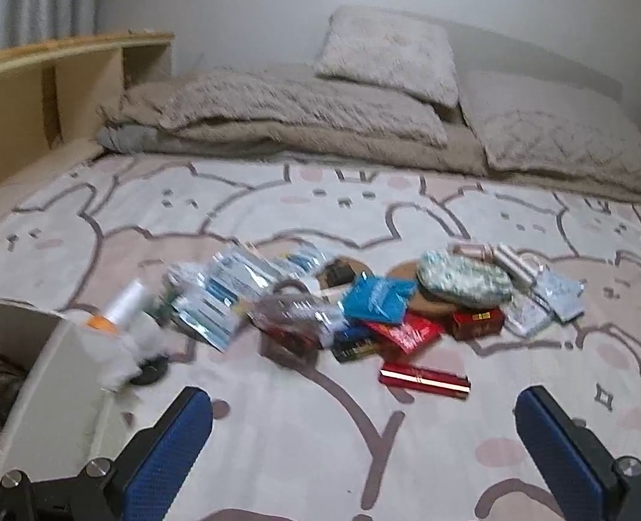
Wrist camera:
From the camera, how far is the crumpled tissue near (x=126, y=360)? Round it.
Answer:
10 inches
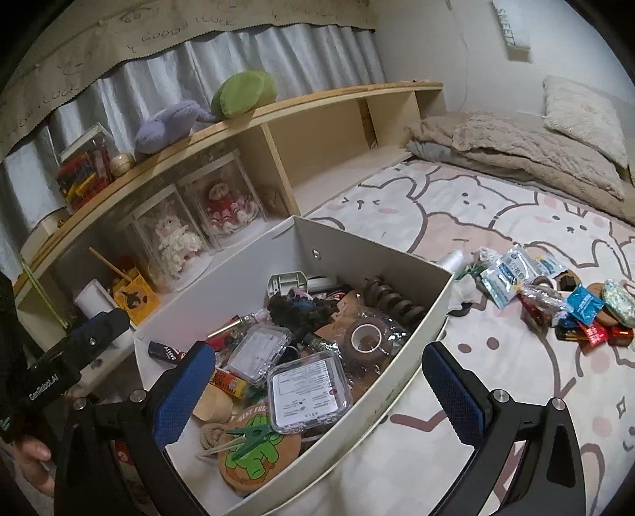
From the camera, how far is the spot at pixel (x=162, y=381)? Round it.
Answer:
3 inches
